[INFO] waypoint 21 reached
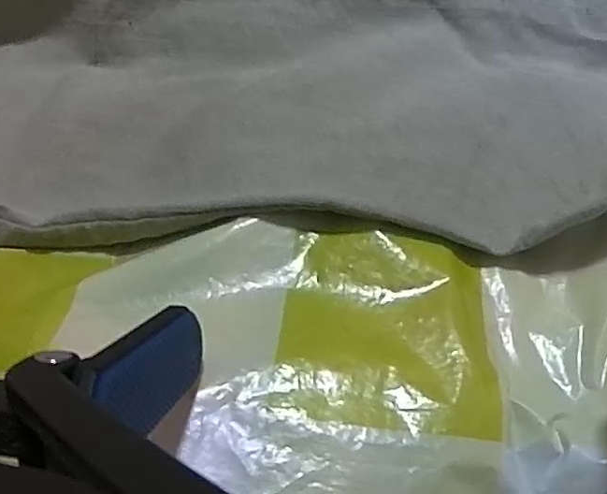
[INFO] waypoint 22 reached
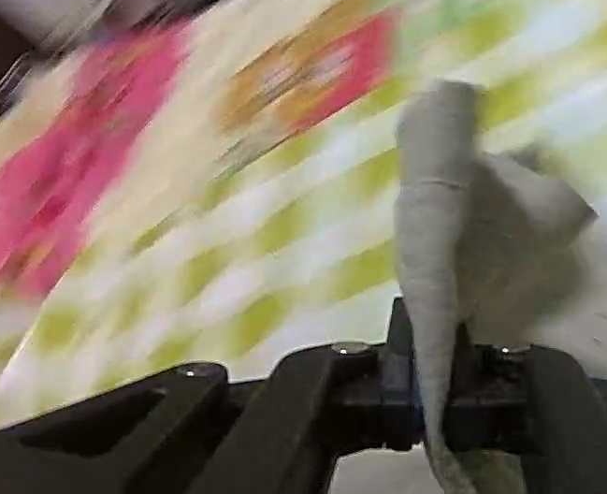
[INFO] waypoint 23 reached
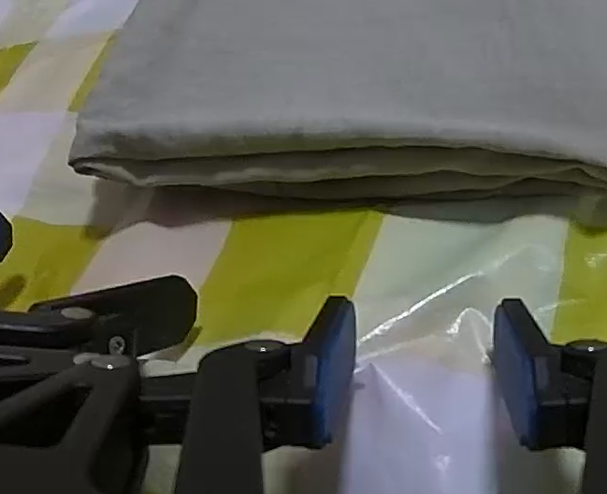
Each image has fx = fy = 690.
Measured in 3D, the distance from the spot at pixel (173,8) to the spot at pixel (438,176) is 0.14 m.
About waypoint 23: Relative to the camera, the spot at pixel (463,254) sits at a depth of 0.19 m.
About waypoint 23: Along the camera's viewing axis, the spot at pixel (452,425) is 0.17 m out.
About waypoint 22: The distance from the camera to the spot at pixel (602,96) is 0.41 m.
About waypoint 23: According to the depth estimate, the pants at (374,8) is 0.25 m from the camera.
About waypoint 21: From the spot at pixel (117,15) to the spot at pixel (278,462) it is 0.22 m.
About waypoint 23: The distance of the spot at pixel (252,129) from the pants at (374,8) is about 0.07 m.
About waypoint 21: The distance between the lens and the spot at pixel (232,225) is 0.20 m.
